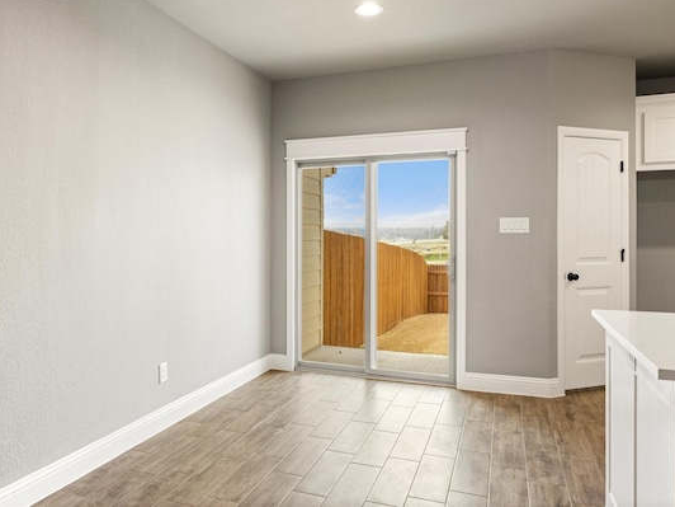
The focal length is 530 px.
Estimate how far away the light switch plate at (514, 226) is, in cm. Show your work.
Edges: (499, 225), (529, 225)
Physical span ≈ 24.2 cm
Span in pixels = 529 − 499 = 30 px
Distance = focal length × physical span ÷ span in pixels = 530 × 24.2 ÷ 30 = 427.5 cm
